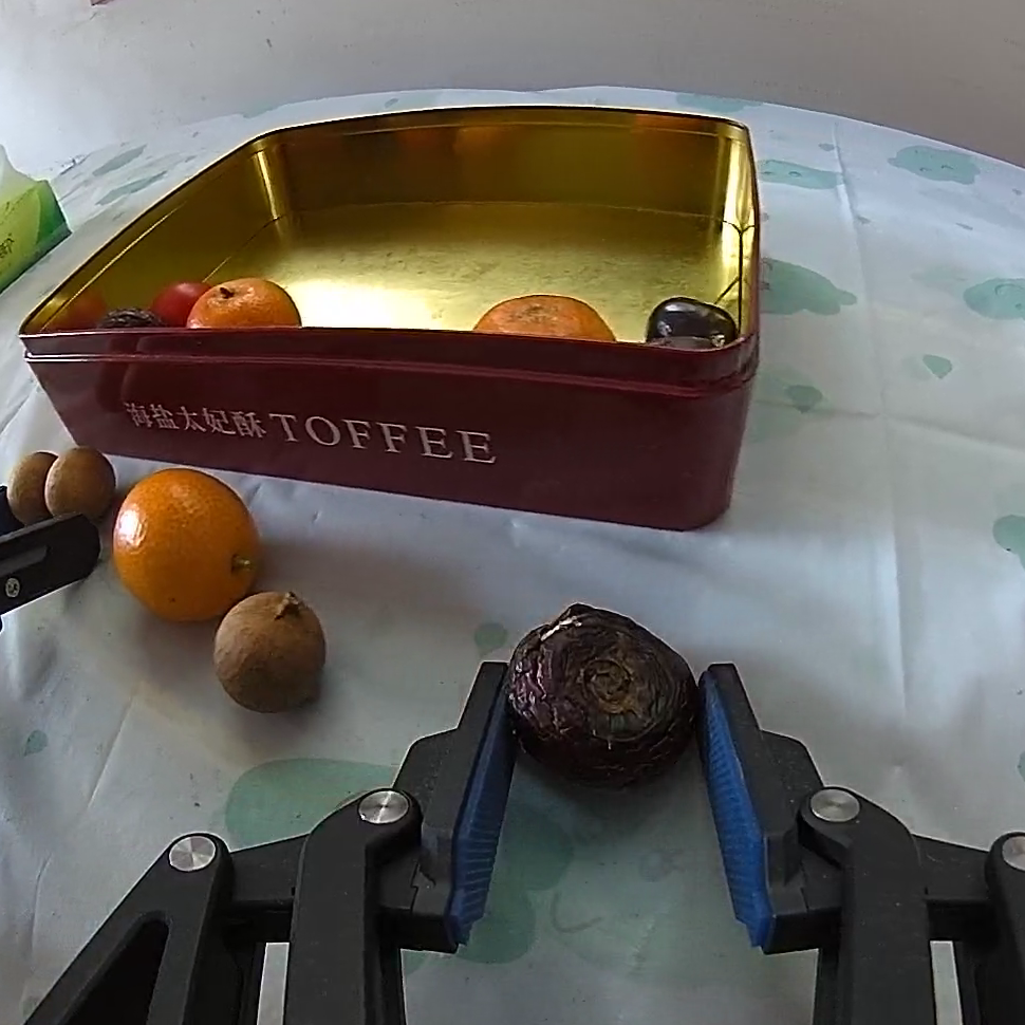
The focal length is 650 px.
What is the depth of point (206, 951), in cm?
4.9
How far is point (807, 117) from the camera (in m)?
0.375
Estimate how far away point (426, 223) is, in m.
0.266
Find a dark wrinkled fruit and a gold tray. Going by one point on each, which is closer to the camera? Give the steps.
Dark wrinkled fruit: at (601, 700), depth ≈ 10.8 cm
Gold tray: at (413, 218), depth ≈ 27.1 cm
Comparison: 10.8 < 27.1
Closer: dark wrinkled fruit
